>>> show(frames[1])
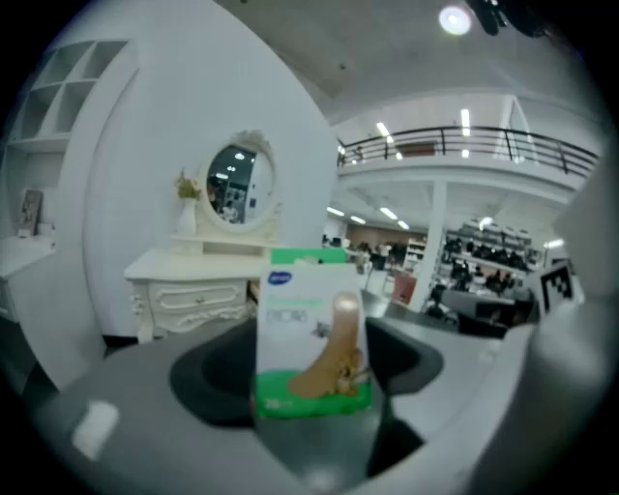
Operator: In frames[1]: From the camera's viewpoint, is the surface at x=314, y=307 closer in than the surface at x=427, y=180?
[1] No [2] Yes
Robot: [2] Yes
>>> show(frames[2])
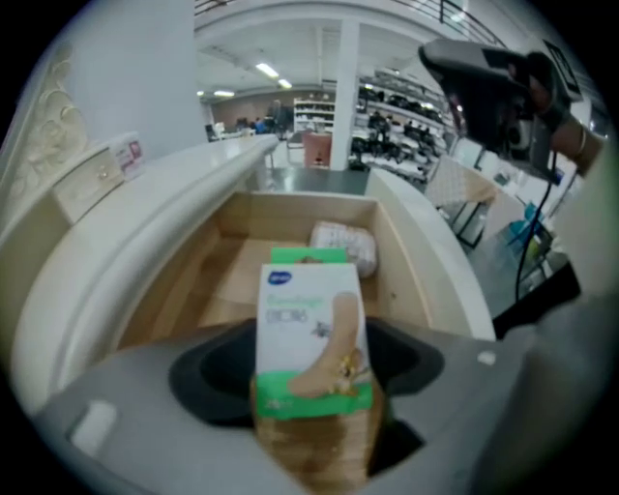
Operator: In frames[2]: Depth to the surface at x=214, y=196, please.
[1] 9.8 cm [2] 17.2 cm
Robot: [1] 9.8 cm
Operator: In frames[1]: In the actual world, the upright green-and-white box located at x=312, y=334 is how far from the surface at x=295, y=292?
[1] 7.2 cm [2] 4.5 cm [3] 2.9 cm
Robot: [3] 2.9 cm
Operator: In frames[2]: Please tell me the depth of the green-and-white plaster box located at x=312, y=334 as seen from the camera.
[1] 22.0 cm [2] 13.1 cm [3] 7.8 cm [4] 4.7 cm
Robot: [3] 7.8 cm
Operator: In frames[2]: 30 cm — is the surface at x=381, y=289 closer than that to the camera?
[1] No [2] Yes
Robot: [2] Yes
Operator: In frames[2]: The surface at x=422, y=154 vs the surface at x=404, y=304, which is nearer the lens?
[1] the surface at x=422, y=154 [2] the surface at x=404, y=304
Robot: [2] the surface at x=404, y=304
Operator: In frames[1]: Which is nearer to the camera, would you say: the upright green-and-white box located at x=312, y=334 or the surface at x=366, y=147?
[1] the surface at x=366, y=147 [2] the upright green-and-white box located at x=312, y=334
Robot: [2] the upright green-and-white box located at x=312, y=334
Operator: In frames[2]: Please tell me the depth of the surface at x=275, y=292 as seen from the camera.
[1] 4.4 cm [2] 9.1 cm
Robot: [2] 9.1 cm
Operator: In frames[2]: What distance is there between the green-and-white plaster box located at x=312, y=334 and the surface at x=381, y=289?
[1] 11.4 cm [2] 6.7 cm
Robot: [1] 11.4 cm
